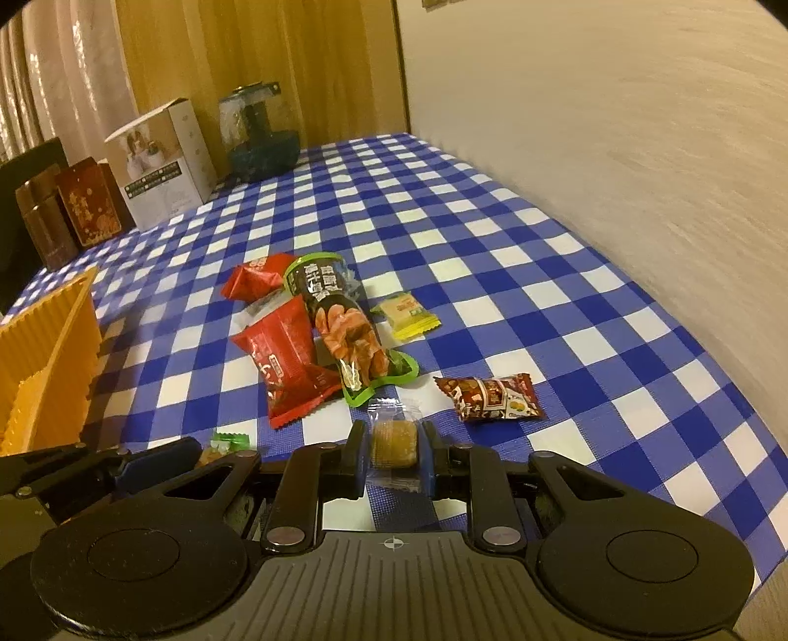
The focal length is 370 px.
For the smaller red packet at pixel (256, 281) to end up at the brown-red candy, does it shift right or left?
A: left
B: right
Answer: B
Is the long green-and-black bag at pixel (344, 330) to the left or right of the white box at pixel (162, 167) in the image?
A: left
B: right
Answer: B
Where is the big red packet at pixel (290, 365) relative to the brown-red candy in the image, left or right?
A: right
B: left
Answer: B
